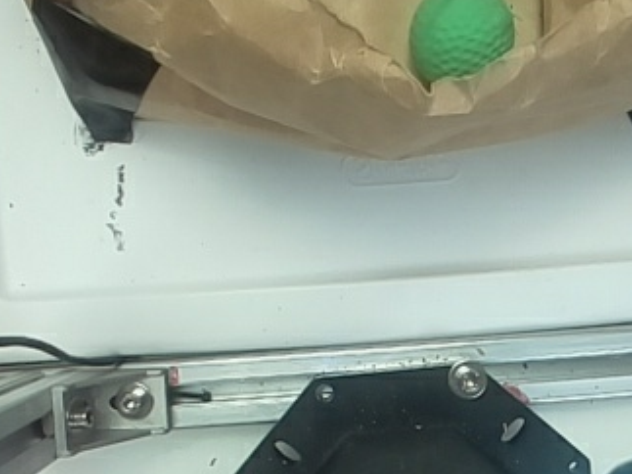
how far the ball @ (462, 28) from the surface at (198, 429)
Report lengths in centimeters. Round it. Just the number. 21
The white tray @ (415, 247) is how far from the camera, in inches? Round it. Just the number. 11
